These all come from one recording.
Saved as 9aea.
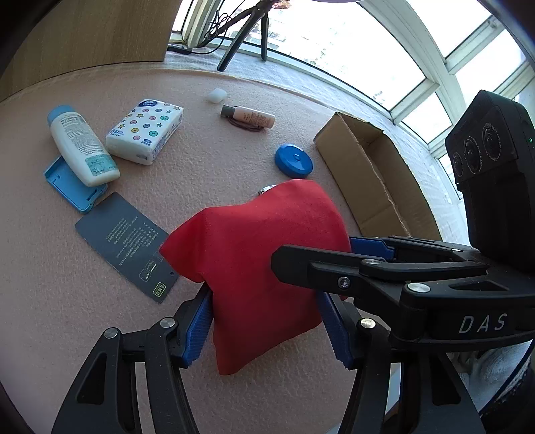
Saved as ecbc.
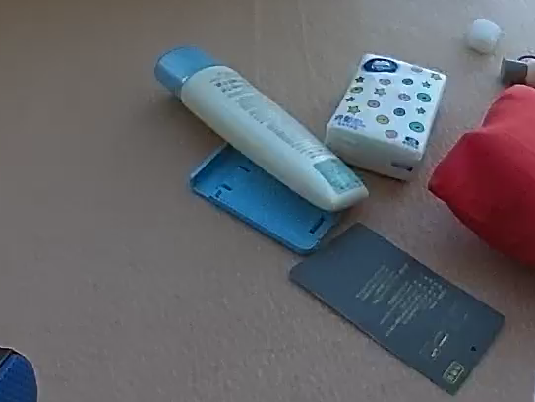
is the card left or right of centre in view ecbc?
right
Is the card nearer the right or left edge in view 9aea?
left
